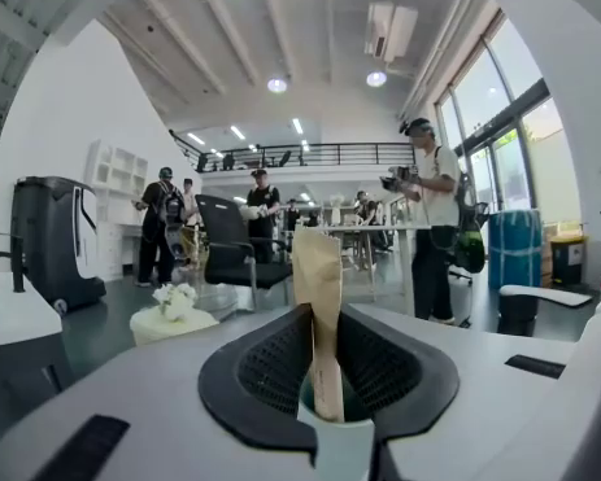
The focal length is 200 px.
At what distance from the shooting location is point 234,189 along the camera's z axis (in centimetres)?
626.5

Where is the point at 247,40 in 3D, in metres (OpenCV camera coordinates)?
(-1.574, -5.205, 3.556)

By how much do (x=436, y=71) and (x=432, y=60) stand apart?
1.292 feet

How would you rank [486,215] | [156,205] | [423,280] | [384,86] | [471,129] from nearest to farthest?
[423,280] < [486,215] < [156,205] < [471,129] < [384,86]

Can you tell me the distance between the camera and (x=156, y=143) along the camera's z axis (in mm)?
2967

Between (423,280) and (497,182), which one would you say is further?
(497,182)

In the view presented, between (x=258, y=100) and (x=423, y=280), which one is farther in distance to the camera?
(x=258, y=100)

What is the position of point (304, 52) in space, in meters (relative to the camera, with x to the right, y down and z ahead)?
(-0.003, -5.092, 3.893)

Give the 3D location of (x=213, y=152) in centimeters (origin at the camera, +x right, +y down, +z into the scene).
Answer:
(-329.2, -317.5, 653.6)

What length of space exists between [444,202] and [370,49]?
175.45 inches

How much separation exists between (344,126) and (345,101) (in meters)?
0.844

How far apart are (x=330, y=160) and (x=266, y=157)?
2159 millimetres

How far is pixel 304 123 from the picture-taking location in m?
5.651

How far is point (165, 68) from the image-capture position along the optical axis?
3.940 metres

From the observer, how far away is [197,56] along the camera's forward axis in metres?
3.737

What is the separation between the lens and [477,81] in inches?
86.60

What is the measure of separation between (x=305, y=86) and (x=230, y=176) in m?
3.833

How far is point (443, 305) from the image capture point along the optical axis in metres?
1.215

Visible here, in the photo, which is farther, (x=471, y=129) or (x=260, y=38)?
(x=260, y=38)

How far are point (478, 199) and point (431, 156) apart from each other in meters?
3.412

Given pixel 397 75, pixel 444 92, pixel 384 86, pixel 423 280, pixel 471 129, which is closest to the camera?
pixel 423 280

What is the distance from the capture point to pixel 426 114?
406.2 centimetres

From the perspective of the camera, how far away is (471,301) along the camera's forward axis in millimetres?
1505
